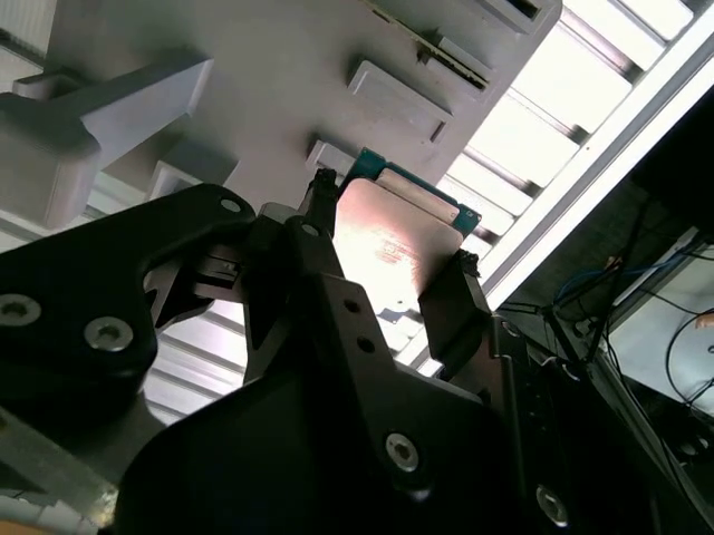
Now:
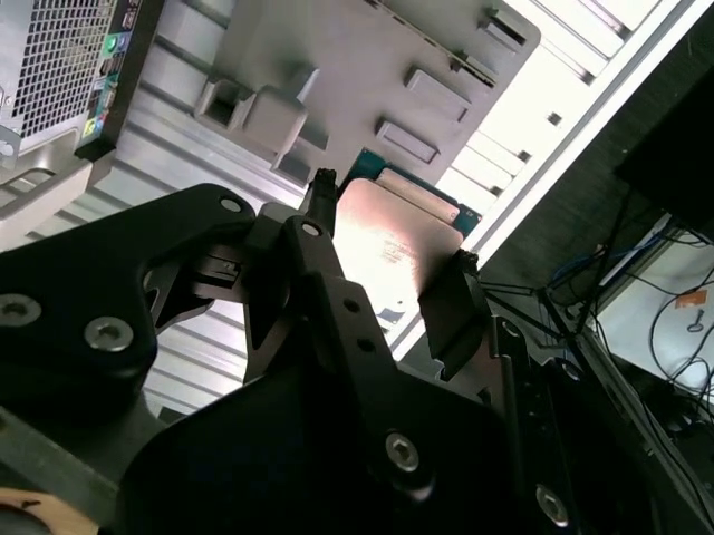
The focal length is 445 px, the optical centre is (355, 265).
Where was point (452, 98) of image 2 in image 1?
[420, 106]
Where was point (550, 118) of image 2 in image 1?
[572, 134]
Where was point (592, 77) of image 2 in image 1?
[640, 72]
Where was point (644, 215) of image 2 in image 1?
[663, 225]
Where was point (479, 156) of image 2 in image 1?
[465, 190]
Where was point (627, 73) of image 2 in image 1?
[695, 66]
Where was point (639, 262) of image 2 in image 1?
[657, 278]
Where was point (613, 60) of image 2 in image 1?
[674, 46]
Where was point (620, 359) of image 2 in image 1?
[632, 380]
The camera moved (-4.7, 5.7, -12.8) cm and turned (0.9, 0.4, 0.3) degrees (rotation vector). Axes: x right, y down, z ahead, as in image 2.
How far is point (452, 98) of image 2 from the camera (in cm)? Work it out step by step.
In image 1: (420, 106)
Lens distortion: small
Without the rotation = (420, 106) rotated by (-0.9, -0.4, -0.3) degrees = (416, 114)
Disparity in x = 416 - 452 = -36 px
Pixels from centre = 416 - 355 = 61 px
Depth = (focal length * move right - pixels from centre * move ahead) / disparity = (445 * (-4.7) - 61 * (-12.8)) / (-36) = (-2091.5 - (-780.8)) / (-36) = -1310.7 / (-36) = 36.4 cm
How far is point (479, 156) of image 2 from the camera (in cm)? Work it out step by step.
In image 1: (465, 190)
Lens distortion: small
Without the rotation = (465, 190) rotated by (-0.9, -0.4, -0.3) degrees = (461, 197)
Disparity in y = 197 - 156 = 41 px
Pixels from centre = 197 - 265 = -68 px
Depth = (focal length * move down - pixels from centre * move ahead) / disparity = (445 * 5.7 - (-68) * (-12.8)) / 41 = (2536.5 - 870.4) / 41 = 1666.1 / 41 = 40.6 cm
